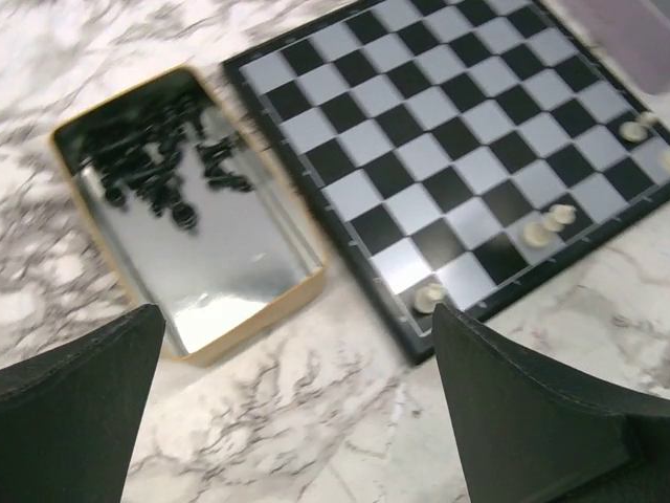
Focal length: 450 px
**Question:** What's the camera depth reading for point <522, 305>? Report lengths in cm.
**Answer:** 33.1 cm

**Question:** closer to camera: point <260, 146> or point <382, 287>?
**Answer:** Point <382, 287>

**Question:** Checking: how far is point <521, 455> from my camera right now? Report lengths in cm.
**Answer:** 8.7 cm

**Question:** Say whether point <169, 211> is located less than 60 cm from the camera that shot this. True or false?
**Answer:** True

**Question:** Point <568, 157> is how far from the camera? Report lengths in cm.
**Answer:** 35.5 cm

**Question:** What depth would a depth sensor at the camera report for point <75, 227>? Report lengths in cm.
**Answer:** 33.2 cm

